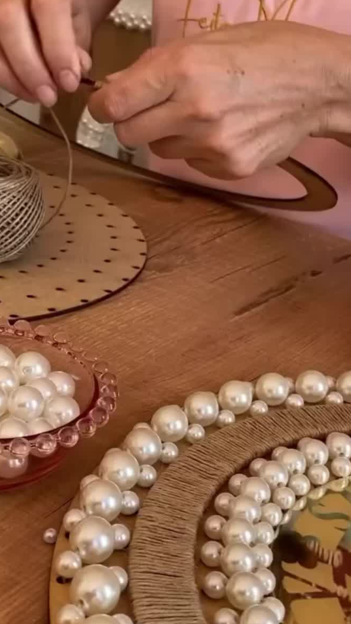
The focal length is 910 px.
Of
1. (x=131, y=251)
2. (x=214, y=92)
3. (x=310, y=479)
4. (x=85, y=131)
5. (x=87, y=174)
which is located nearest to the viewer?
(x=310, y=479)

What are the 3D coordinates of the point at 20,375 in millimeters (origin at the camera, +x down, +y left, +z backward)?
(28, 68, -400)

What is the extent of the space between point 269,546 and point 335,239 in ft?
1.24

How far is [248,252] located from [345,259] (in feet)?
0.23

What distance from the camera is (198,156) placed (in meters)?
0.55

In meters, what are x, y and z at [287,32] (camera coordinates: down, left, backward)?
(-0.16, -0.07, -0.55)

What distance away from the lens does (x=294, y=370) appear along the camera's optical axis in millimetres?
491

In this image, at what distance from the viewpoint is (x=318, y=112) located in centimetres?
58

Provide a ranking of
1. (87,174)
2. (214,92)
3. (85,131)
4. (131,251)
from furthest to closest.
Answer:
1. (85,131)
2. (87,174)
3. (131,251)
4. (214,92)

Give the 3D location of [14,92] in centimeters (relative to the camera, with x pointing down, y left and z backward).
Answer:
(-14, 10, -59)

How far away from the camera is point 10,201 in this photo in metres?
0.53

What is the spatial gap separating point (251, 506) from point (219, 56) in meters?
0.27

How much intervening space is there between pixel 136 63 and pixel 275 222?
0.75ft

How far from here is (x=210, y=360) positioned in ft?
1.60

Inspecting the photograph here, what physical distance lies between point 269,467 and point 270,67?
254 mm

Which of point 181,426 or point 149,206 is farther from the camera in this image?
point 149,206

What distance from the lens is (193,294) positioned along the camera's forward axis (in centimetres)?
57

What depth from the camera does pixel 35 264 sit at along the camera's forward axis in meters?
0.57

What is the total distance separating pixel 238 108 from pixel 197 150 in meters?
0.04

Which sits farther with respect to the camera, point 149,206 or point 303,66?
point 149,206

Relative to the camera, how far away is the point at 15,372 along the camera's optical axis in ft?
1.31

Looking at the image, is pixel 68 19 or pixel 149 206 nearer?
pixel 68 19

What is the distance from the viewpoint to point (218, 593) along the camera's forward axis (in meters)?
0.31
